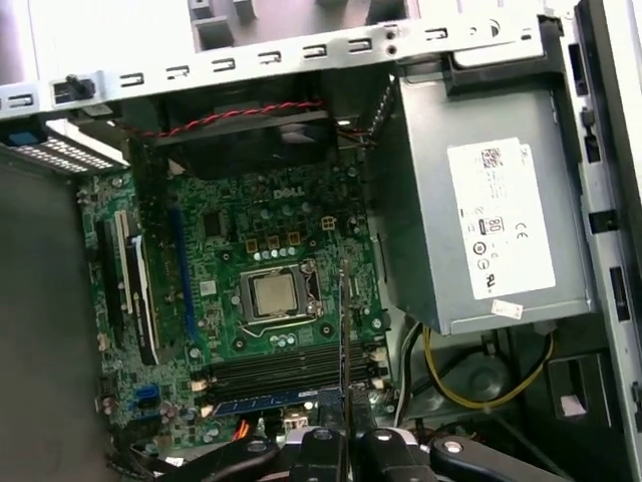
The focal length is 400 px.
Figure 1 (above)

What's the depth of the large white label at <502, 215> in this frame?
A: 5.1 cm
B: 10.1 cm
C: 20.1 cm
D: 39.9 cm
C
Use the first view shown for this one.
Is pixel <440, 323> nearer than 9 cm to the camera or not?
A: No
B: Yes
A
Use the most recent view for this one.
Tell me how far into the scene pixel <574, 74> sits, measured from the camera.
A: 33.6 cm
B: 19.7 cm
B
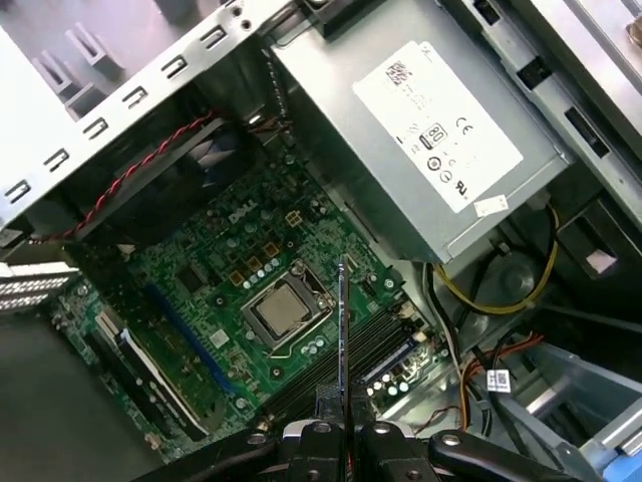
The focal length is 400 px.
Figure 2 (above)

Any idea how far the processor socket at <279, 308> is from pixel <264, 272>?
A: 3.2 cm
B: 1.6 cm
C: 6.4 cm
A
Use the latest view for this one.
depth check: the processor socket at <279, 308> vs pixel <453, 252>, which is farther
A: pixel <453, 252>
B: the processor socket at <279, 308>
B
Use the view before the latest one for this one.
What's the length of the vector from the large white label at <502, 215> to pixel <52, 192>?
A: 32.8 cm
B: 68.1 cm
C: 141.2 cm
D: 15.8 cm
A
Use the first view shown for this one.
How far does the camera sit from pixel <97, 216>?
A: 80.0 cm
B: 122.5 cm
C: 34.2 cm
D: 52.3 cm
C
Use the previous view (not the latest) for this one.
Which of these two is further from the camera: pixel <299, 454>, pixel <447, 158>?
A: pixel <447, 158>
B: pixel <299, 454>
A
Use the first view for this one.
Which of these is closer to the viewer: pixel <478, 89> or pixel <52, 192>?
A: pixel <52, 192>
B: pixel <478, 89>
B
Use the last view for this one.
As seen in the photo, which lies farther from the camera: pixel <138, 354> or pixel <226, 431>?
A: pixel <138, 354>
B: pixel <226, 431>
B
